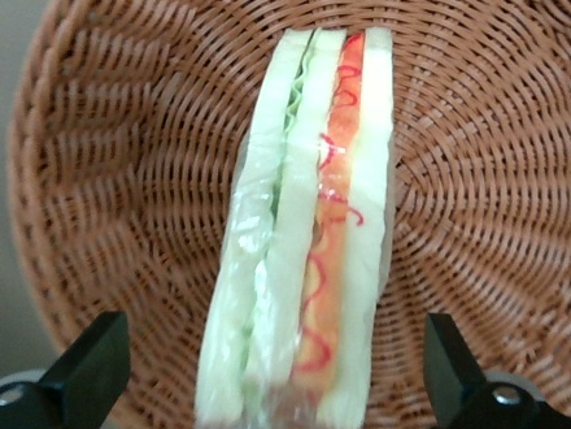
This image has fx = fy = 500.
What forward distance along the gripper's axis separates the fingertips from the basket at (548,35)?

Approximately 78mm.

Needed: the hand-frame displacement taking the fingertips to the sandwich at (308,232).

9mm right, 31mm up, 3mm back.

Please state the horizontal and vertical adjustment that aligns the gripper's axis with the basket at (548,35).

116mm right, 97mm up.

